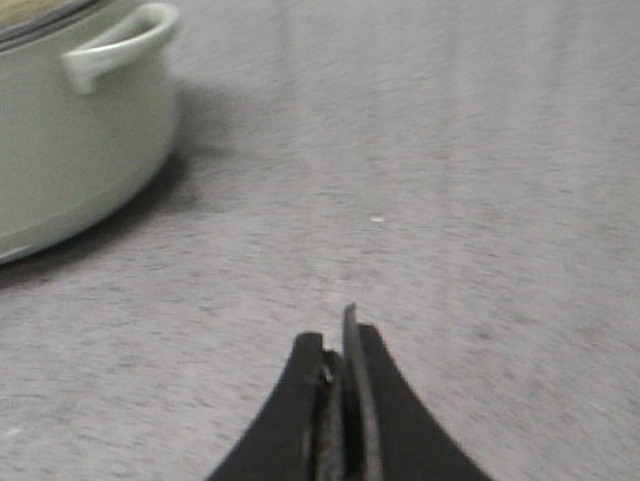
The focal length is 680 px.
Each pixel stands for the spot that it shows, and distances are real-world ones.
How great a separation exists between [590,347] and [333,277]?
13.5 centimetres

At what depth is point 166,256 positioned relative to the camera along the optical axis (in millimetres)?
407

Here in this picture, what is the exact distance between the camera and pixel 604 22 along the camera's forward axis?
2.000 feet

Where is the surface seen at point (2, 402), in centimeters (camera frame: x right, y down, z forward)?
(-15.1, 7.7, 33.3)

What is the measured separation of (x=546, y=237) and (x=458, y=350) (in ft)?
0.331

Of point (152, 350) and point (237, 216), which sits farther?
point (237, 216)

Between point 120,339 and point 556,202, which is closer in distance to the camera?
point 120,339

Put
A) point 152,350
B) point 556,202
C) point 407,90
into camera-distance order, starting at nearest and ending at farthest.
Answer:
point 152,350 → point 556,202 → point 407,90

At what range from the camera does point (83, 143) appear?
1.253 ft

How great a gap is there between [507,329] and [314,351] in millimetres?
252

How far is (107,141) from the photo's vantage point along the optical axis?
0.393 metres

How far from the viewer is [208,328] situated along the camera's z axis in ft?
1.174

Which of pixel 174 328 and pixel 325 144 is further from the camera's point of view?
pixel 325 144

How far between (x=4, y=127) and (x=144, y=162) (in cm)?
9.3

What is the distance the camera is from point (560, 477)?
10.85 inches

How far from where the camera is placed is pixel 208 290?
380mm

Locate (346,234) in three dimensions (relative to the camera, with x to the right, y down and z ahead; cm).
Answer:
(1.6, -0.4, 40.7)

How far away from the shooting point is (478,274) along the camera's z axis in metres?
0.370

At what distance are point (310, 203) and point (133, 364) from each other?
0.151m

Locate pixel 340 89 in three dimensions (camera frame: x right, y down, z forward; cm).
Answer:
(1.7, -12.6, 55.8)

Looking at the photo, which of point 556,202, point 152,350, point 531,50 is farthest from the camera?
point 531,50

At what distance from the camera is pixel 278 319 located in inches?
14.07

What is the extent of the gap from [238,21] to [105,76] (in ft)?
1.182
